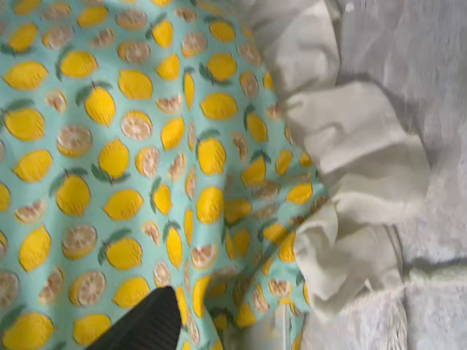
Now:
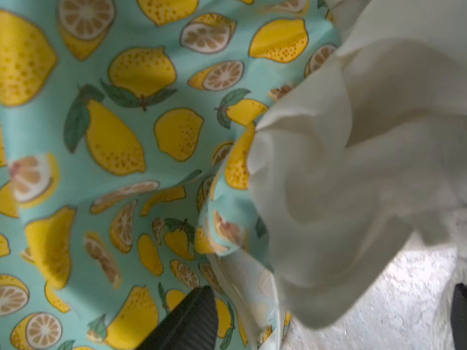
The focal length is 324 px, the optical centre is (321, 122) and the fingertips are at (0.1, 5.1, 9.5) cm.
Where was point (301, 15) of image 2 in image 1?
[309, 181]
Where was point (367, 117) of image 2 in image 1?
[343, 227]
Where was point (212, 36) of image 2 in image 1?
[269, 192]
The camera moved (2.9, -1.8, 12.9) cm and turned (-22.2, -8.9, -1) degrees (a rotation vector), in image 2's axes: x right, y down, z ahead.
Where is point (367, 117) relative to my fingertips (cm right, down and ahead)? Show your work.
In image 1: (343, 227)
Lens distortion: small, but non-square pixels can throw off triangulation
Depth by eye: about 11.0 cm
Right of the camera = (x - centre x) * depth / focal length = (367 - 321) * 11.0 / 324 = 1.6 cm
Down from the camera = (y - centre y) * depth / focal length = (117 - 122) * 11.0 / 324 = -0.2 cm
Offset = (right, down, depth) - fingertips = (1.6, -0.2, 11.0) - (0.1, 5.1, 9.5) = (1.5, -5.3, 1.5) cm
Between the fingers? no
